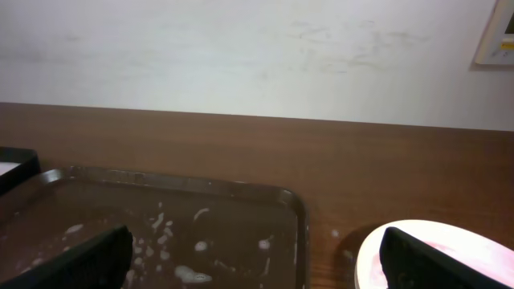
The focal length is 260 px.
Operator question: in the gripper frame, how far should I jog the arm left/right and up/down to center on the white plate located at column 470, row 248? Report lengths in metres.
It's 0.232 metres to the right and 0.147 metres down.
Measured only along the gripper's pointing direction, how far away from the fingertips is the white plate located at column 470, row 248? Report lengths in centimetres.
Roughly 13.6 centimetres.
